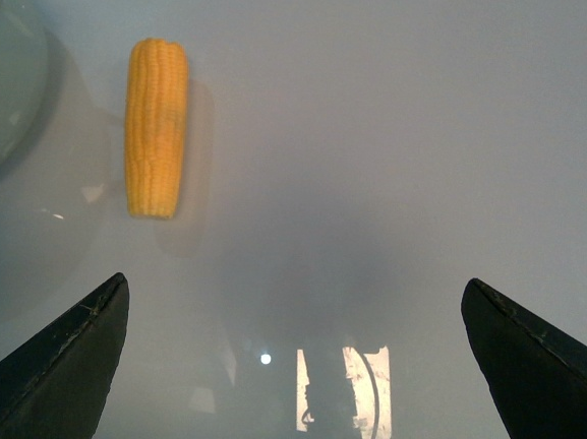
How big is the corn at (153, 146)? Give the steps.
Real span: about 14.6 cm
Opposite edges: (151, 215), (158, 39)
Apparent span = sqrt((158 - 151)^2 + (215 - 39)^2) = 176 px
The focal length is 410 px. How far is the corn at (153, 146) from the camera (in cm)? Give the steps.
Depth = focal length * real span / apparent span = 410 * 14.6 / 176 = 34.0 cm
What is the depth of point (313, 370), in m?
0.313
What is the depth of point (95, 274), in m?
0.352
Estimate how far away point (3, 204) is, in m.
0.377
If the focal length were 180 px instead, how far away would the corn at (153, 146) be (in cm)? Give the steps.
Depth = focal length * real span / apparent span = 180 * 14.6 / 176 = 14.9 cm
